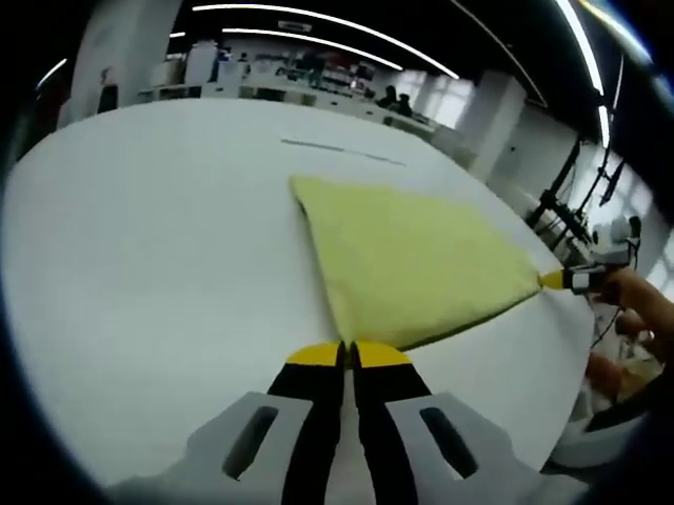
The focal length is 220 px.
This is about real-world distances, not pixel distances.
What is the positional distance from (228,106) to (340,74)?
558.8 cm

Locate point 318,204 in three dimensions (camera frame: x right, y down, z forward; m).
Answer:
(-0.028, -0.043, 0.223)

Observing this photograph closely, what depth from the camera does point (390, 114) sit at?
2.32 meters

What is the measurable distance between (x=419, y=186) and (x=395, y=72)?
6.80 meters

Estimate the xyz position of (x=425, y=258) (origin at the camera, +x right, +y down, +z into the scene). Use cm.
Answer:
(7.5, 1.1, 20.2)

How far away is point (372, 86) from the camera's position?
4.68 meters

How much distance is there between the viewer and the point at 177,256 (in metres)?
0.13

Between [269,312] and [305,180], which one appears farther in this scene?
[305,180]

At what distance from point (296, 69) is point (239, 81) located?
157.67 inches

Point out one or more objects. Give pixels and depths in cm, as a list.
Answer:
- white table (158, 242): 13.2 cm
- pale yellow garment (416, 263): 19.1 cm

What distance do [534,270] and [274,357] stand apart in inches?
16.33

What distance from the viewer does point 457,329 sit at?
15.7 centimetres

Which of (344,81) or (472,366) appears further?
(344,81)

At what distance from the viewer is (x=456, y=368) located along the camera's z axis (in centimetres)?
13.1

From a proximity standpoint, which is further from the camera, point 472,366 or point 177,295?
point 472,366

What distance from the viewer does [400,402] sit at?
0.196 feet

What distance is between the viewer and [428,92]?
4528mm

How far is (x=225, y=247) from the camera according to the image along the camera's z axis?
0.505ft
